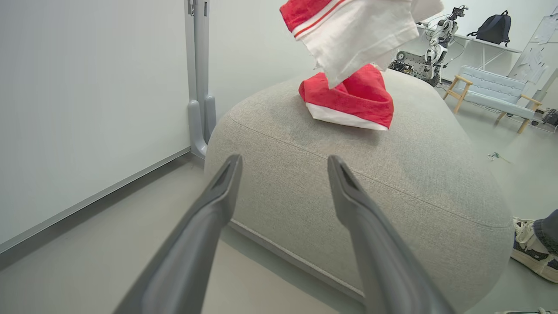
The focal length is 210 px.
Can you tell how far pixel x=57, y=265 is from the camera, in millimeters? 410 mm
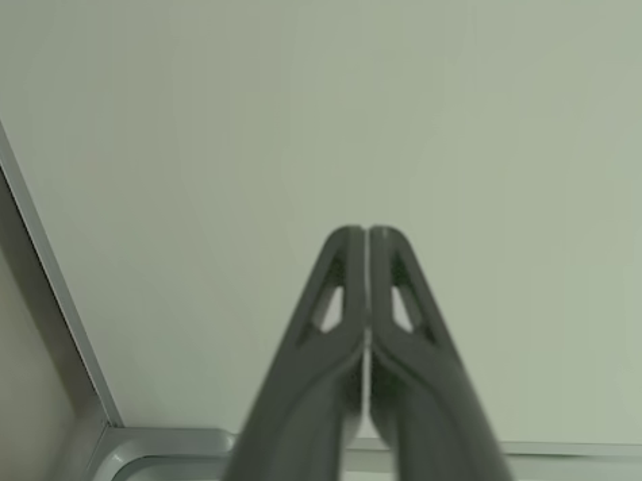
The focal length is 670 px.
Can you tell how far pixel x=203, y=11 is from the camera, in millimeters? 574 mm
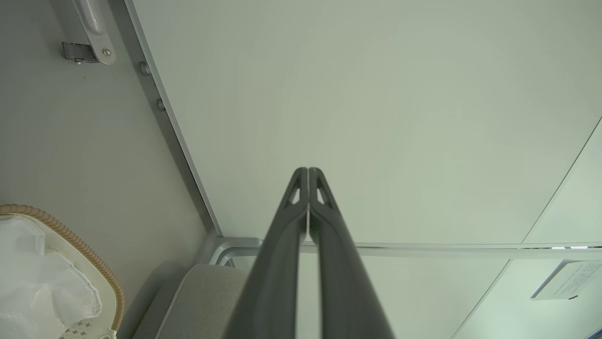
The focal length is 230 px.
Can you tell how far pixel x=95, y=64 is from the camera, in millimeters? 483 mm
